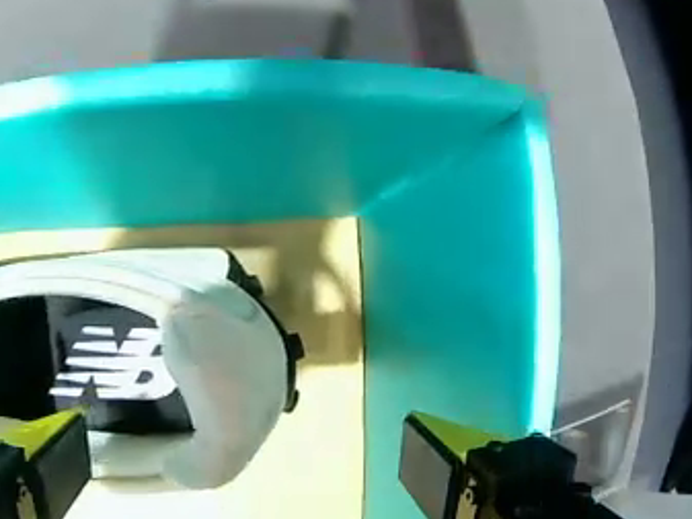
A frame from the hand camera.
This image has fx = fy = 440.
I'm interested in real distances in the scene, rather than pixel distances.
- How distant is the point at x=502, y=427 from the point at x=77, y=120?
- 13.4 centimeters
- I'd like the distance from the camera to the point at x=54, y=515.
- 6.6 centimeters
- Depth estimate for the point at x=130, y=425, please.
- 14.7 centimeters
- Could you check which is nearer to the camera, the point at x=434, y=93 or the point at x=11, y=66?
- The point at x=434, y=93
- So how far is the point at x=54, y=515 from the point at x=399, y=44?
- 27.2 centimeters
- Is the point at x=77, y=120 nearer to the camera than the point at x=399, y=44, or the other way round?
- The point at x=77, y=120
- Range to the point at x=502, y=427?
- 11.4 centimeters
- Calculate the distance from the point at x=11, y=66 to the point at x=434, y=93.
- 23.3 centimeters
